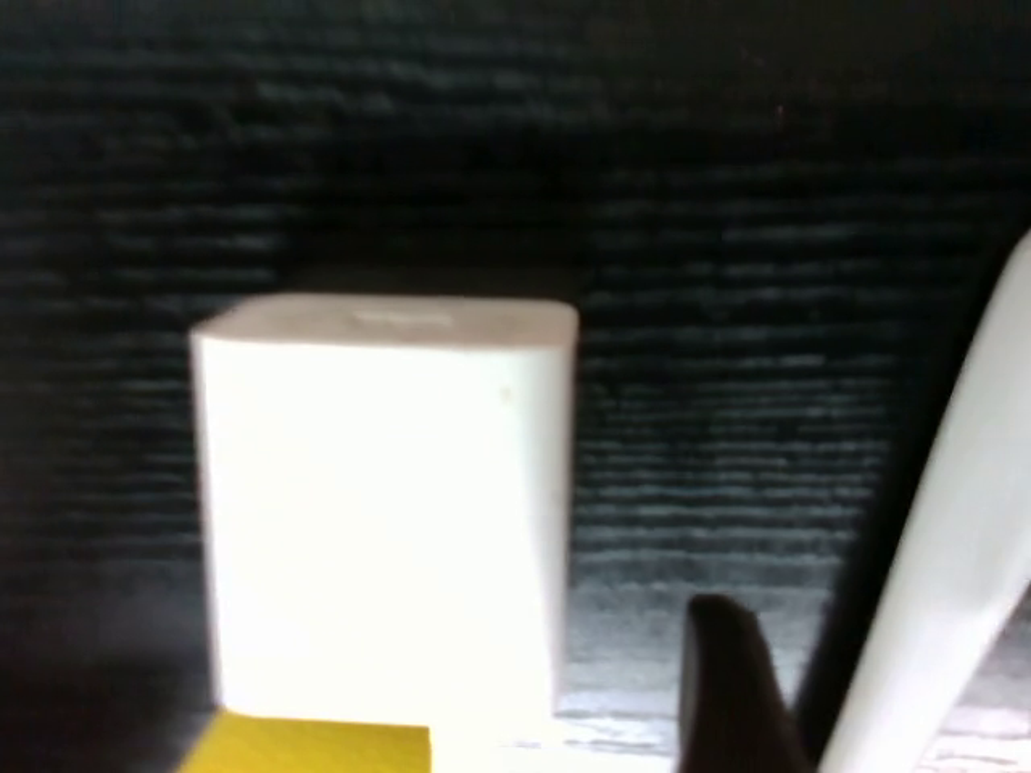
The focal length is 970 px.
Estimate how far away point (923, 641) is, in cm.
14.6
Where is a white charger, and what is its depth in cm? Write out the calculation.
Pixel: (384, 438)
Opposite edges: (371, 721), (386, 296)
Size in the image = sqrt((386 - 371)^2 + (721 - 296)^2) = 425 px
Actual size: about 5.5 cm
Distance = focal length * actual size / size in the image = 970 * 5.5 / 425 = 12.6 cm
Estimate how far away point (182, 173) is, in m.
0.132
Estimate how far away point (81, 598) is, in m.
0.155
